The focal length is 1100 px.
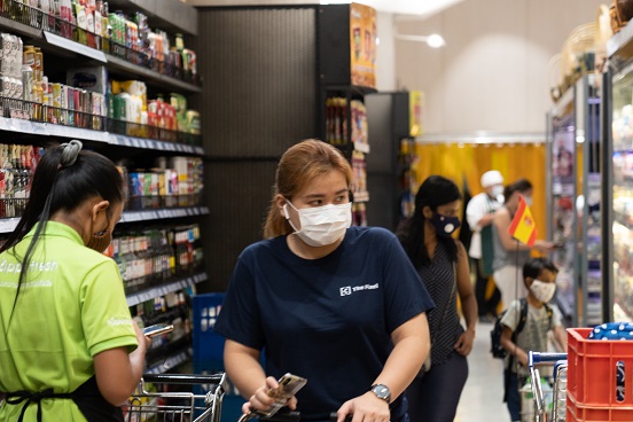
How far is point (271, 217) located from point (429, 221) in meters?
2.36

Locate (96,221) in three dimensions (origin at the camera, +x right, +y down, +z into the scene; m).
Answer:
(-0.54, 0.03, 2.72)

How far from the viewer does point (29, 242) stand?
2.64m

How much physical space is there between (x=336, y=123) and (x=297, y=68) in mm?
488

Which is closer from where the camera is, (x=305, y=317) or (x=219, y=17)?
(x=305, y=317)

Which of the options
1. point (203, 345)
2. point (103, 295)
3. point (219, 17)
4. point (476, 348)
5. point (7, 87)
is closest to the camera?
point (103, 295)

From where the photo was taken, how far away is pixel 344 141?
7386mm

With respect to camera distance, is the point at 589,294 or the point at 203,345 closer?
the point at 203,345

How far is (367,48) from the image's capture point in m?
7.61

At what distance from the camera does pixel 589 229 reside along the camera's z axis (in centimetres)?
818

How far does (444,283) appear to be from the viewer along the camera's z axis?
538 centimetres

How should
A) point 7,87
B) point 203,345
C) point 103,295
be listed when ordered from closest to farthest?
point 103,295
point 7,87
point 203,345

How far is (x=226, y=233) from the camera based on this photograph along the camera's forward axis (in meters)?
7.72

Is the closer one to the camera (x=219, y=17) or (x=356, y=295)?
(x=356, y=295)

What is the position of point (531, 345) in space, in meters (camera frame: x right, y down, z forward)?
(1.22, 0.76, 6.21)

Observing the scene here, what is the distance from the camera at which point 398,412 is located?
300 centimetres

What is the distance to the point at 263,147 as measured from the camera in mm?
7697

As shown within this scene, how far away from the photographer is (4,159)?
14.7 ft

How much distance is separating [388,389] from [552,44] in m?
15.6

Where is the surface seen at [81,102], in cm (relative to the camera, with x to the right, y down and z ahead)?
(-115, -53, 541)

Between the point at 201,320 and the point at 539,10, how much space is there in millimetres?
13114

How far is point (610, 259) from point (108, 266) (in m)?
5.29

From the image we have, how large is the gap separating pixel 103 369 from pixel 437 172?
13.7 meters
